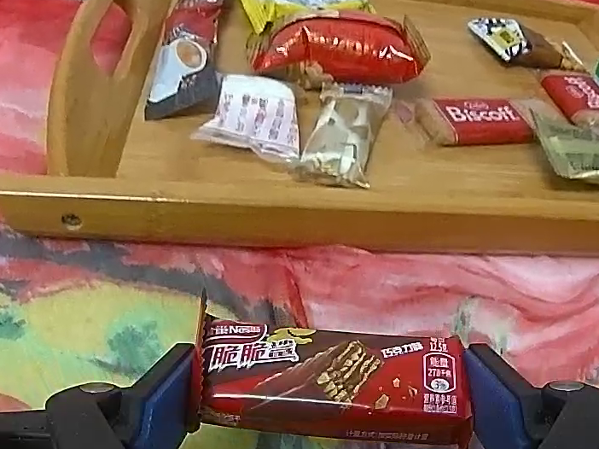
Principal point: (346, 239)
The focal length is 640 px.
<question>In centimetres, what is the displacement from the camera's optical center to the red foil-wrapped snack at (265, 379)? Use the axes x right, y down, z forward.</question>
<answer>-1.5, 3.8, 13.1</answer>
